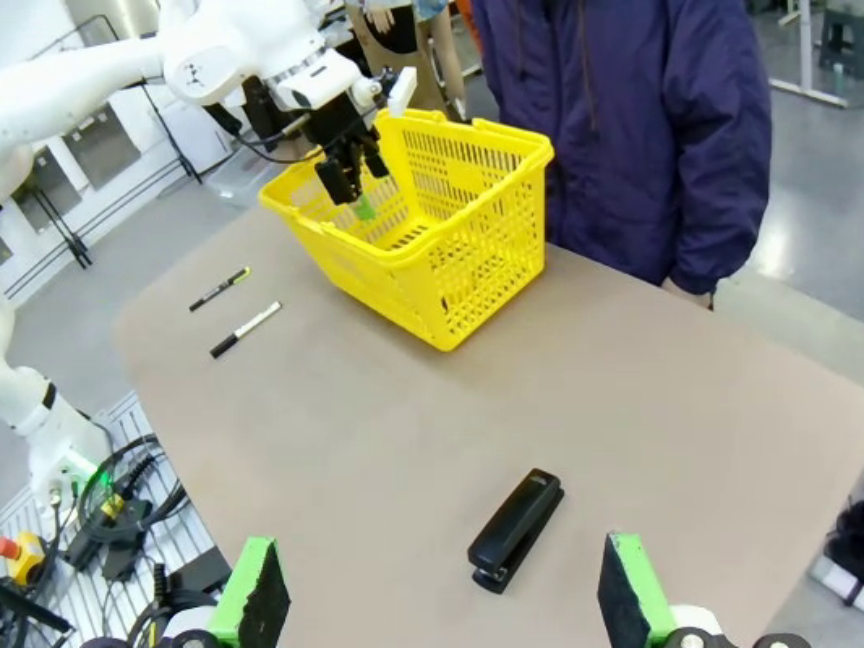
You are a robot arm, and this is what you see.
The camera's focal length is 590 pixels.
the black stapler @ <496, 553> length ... 5 in.
